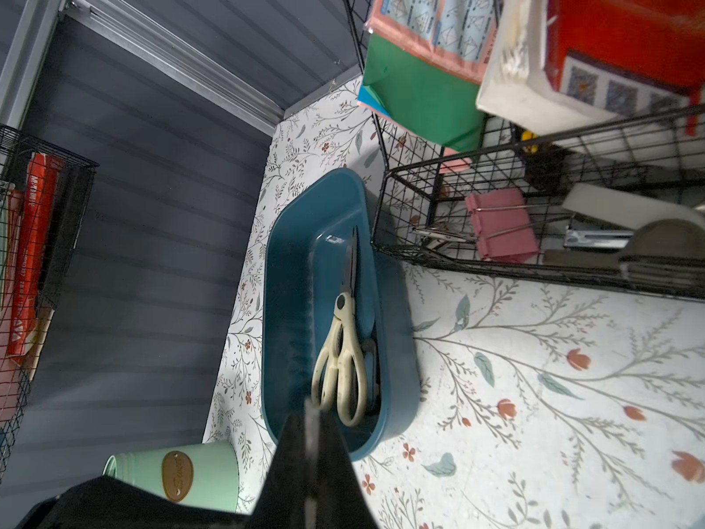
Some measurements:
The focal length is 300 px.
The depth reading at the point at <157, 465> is 35.1 cm.
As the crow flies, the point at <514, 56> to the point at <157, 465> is 50.0 cm.
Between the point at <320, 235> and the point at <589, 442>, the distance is 30.0 cm.
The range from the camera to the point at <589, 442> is 19.2 cm.
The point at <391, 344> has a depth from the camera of 23.5 cm.
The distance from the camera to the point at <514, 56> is 13.0 cm.
